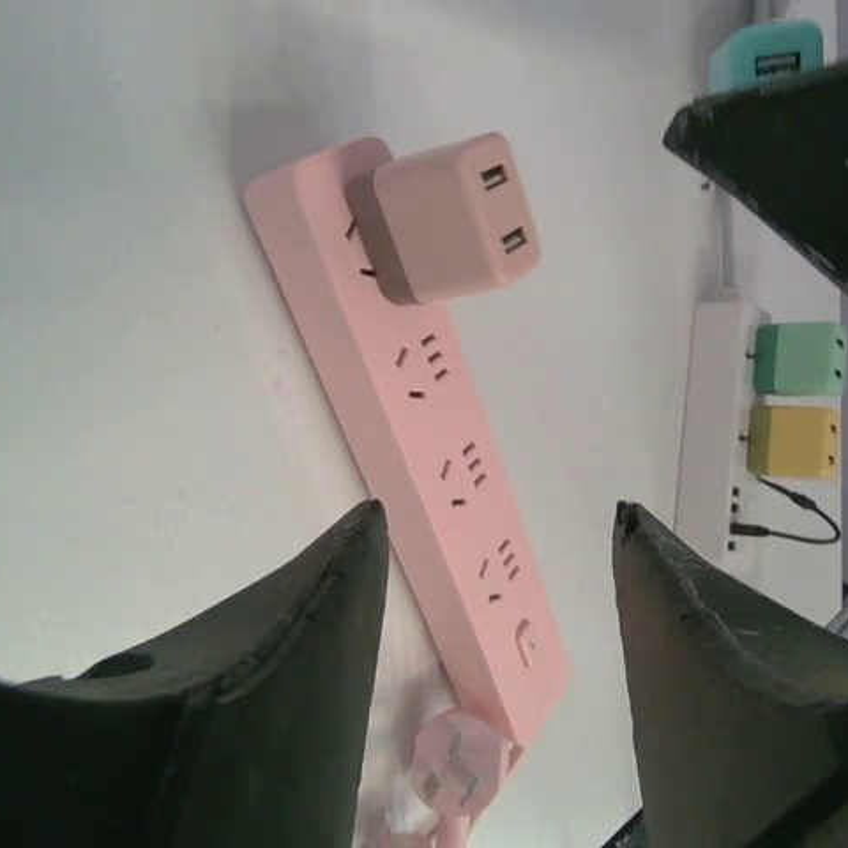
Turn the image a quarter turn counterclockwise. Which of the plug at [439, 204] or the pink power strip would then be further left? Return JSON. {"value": "the plug"}
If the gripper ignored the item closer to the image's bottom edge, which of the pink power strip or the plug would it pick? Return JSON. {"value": "the plug"}
